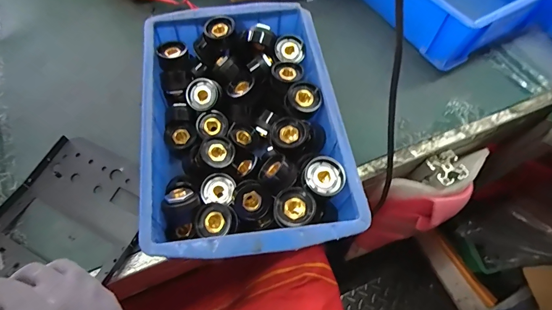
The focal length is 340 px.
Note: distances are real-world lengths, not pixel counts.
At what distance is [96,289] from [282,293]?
0.34m

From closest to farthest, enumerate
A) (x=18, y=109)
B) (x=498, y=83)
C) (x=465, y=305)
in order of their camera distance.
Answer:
1. (x=18, y=109)
2. (x=498, y=83)
3. (x=465, y=305)

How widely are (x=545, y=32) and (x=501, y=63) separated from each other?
95mm

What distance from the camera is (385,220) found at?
0.56 meters

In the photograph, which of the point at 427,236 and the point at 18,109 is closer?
the point at 18,109

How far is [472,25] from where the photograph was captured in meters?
0.42

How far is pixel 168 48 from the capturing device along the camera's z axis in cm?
39.9

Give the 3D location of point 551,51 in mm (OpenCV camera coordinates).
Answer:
(399, -153, 536)

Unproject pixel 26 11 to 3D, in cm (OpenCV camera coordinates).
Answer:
(-41.0, -23.6, 50.2)

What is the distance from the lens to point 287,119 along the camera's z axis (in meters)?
0.36

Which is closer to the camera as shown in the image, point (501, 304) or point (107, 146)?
point (107, 146)

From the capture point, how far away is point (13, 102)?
0.42 m

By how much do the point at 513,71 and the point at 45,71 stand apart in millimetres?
684

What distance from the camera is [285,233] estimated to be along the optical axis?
300mm

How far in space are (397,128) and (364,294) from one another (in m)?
0.77

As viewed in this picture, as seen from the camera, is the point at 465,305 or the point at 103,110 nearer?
the point at 103,110

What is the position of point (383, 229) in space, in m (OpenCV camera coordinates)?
(0.175, 0.122, 0.595)

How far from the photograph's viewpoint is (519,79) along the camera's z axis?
20.28 inches

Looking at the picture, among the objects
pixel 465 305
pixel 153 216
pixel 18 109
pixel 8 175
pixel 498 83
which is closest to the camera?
pixel 153 216

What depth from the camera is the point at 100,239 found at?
364 millimetres

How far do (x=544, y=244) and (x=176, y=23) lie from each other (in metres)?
1.01

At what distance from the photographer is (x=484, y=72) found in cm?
50.7

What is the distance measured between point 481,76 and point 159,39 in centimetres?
44.3
